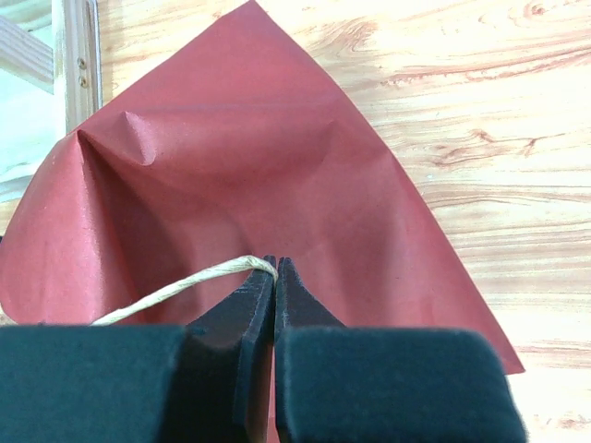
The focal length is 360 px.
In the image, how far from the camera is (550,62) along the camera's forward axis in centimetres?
31.2

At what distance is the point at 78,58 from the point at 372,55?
329 mm

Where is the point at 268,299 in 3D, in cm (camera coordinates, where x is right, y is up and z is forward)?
(-0.7, -2.2, 9.9)

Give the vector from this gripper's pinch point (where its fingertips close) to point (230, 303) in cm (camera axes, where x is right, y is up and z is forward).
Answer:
(-1.0, -0.2, -5.6)

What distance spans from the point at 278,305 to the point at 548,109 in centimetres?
33.1

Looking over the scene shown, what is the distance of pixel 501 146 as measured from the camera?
0.314m

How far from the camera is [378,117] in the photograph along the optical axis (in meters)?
0.345

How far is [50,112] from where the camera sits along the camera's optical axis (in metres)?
0.446

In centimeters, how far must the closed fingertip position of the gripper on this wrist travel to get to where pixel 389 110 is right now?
25.0

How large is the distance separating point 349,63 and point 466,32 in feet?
0.364

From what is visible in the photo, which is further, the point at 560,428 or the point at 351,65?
the point at 351,65

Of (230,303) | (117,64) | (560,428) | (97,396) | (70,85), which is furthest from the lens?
(117,64)

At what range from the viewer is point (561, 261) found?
0.955 feet

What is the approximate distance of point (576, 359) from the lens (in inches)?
11.04

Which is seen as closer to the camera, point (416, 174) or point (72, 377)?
point (72, 377)

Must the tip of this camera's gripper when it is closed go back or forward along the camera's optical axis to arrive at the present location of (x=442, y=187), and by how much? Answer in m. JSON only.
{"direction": "forward", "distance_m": 0.173}

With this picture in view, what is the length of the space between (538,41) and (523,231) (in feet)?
0.560

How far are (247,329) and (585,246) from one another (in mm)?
326

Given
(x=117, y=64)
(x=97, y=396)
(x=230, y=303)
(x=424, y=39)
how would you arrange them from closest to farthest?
(x=97, y=396) → (x=230, y=303) → (x=424, y=39) → (x=117, y=64)

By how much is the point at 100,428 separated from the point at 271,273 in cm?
9.3

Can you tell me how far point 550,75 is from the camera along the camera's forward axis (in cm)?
31.1

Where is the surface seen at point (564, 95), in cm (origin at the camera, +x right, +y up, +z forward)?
(23.4, 10.7, 30.6)

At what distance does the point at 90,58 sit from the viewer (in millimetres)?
424

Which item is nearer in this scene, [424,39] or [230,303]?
[230,303]

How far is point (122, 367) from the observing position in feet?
0.101

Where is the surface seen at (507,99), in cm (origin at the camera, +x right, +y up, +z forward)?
(19.2, 10.7, 31.7)

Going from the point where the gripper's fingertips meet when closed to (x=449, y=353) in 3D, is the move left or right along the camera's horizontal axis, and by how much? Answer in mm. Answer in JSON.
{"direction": "right", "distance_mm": 20}
